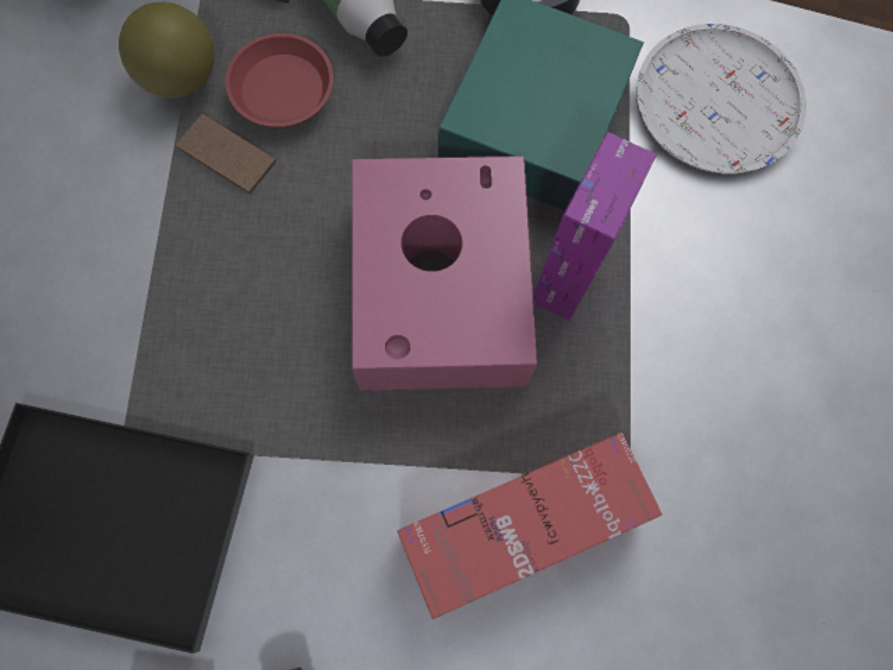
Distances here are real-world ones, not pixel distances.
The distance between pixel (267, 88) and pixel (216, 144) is 0.06 m.
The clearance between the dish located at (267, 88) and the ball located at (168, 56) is 0.01 m.
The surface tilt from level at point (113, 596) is 0°.
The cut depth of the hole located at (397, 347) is 0.01 m.
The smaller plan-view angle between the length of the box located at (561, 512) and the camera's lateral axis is 23°.
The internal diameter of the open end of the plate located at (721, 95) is 0.12 m.
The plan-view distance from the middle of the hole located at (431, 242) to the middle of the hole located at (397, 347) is 0.07 m.
